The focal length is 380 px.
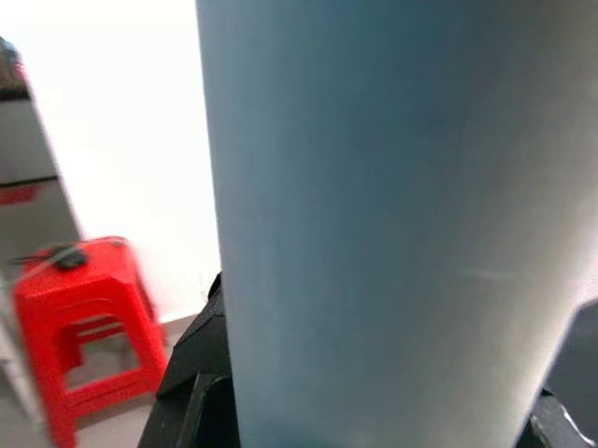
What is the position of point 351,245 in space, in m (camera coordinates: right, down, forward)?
(0.007, 0.003, 0.052)

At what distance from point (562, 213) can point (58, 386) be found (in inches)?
45.74

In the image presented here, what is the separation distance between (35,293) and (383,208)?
3.325 feet

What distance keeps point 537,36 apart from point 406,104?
0.02 m

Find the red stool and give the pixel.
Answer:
(80, 317)

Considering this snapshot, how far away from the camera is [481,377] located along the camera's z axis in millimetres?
59

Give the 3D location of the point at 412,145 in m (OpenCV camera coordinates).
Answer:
(0.014, -0.009, 0.047)

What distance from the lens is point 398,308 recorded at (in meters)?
0.05

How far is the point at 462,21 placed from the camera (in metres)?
0.04

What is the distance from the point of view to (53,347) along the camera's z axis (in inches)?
35.76

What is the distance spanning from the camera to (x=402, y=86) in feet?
0.15

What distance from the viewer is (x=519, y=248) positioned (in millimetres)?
51

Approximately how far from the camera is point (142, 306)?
3.221 ft

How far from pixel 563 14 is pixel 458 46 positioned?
11 millimetres

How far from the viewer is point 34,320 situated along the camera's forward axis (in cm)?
85.7
